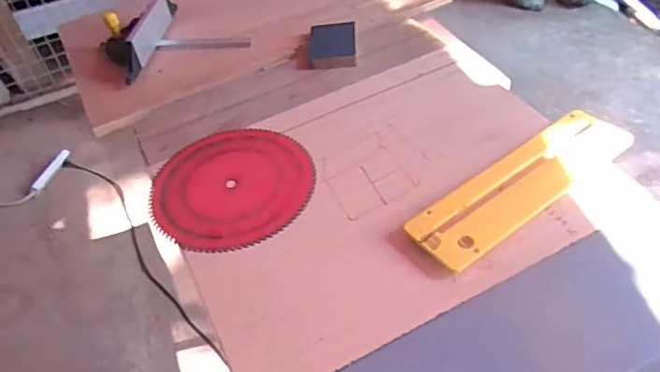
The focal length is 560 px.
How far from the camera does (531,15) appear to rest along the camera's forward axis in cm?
270.5

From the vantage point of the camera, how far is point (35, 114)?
2.38 meters

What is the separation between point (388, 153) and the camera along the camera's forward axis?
2.745 ft

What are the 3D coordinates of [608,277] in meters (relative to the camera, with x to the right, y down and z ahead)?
(0.317, 0.104, 0.637)

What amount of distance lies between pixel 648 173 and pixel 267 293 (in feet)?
5.50

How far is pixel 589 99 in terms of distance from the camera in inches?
85.81

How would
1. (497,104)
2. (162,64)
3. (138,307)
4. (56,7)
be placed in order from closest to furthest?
(497,104), (162,64), (138,307), (56,7)

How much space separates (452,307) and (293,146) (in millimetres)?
359

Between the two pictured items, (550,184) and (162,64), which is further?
(162,64)

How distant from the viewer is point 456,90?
92.3 centimetres

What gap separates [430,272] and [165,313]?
122.3 cm

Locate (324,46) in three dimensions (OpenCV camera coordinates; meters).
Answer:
(-0.009, -0.254, 1.016)

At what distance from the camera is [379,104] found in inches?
36.25

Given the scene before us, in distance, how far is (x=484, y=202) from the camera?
0.74 m

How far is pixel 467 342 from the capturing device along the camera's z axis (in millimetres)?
611

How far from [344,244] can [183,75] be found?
1.723ft

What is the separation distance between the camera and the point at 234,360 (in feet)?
2.04

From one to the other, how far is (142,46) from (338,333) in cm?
71.1

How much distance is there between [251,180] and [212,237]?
0.12m

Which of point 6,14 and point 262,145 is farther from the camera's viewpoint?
point 6,14

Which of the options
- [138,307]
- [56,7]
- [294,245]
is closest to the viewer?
[294,245]

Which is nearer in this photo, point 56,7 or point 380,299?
point 380,299

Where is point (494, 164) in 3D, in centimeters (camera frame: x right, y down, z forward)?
(23.0, -2.9, 78.3)
